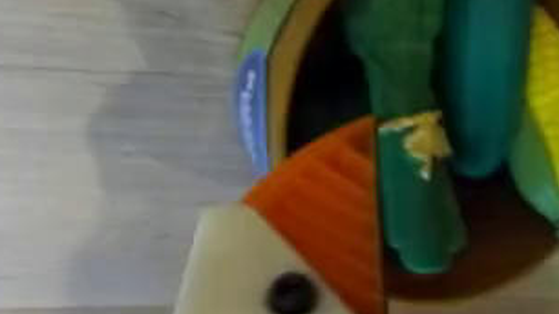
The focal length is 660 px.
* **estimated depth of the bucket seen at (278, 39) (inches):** 8.2
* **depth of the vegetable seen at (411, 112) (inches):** 8.4
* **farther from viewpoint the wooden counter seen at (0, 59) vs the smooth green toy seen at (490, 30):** wooden counter
